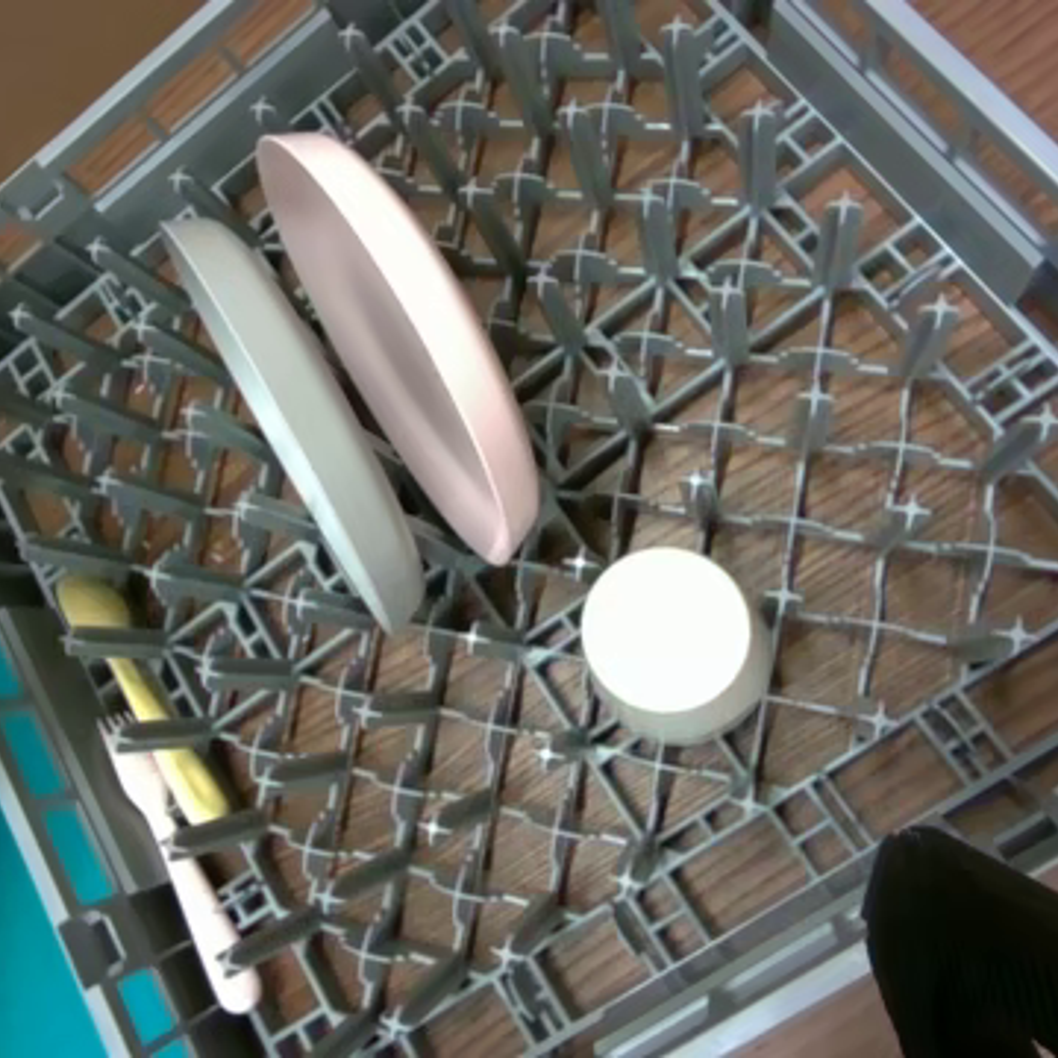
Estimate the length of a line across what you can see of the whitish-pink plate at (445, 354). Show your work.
Physical span ≈ 15.4 cm
Opposite edges: (293, 135), (522, 536)
Span in the image = √((522 − 293)² + (536 − 135)²) = 462 px
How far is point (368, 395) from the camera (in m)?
0.46
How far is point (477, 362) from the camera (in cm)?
28.9
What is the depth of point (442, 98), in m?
0.51
